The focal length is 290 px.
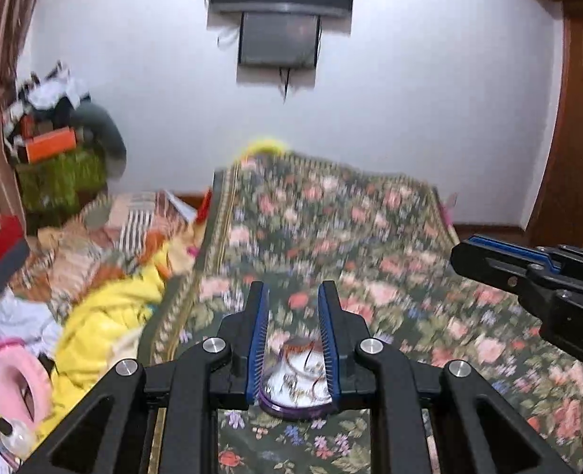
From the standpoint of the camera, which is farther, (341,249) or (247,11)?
(247,11)

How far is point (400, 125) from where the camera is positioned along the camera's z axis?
1524 mm

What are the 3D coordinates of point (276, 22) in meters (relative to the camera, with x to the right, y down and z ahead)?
(-0.080, -1.051, 1.148)

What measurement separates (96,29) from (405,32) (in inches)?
70.92

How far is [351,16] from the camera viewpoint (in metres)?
1.195

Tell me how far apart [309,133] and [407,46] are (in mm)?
775

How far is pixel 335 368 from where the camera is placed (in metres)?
0.076

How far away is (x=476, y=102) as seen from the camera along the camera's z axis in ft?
4.723

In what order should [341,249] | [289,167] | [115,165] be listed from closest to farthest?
[341,249] → [289,167] → [115,165]

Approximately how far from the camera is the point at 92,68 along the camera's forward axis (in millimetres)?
1199

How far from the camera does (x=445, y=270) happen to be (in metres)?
0.667

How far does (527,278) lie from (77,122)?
5.466 ft

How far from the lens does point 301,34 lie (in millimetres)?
1187

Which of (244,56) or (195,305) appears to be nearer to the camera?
(195,305)

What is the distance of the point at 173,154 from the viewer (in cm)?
153.9

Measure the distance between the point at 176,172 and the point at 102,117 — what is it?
0.565m

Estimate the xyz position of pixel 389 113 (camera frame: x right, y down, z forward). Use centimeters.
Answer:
(55.5, -69.7, 148.1)

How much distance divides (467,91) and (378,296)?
1.685 meters

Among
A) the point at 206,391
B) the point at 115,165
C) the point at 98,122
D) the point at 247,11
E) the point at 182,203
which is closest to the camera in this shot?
the point at 206,391

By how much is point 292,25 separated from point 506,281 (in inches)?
58.87

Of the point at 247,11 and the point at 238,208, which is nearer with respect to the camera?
the point at 238,208

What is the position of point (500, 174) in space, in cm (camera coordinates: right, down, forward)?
(153.8, -43.2, 170.6)

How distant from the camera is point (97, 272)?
2.167 feet
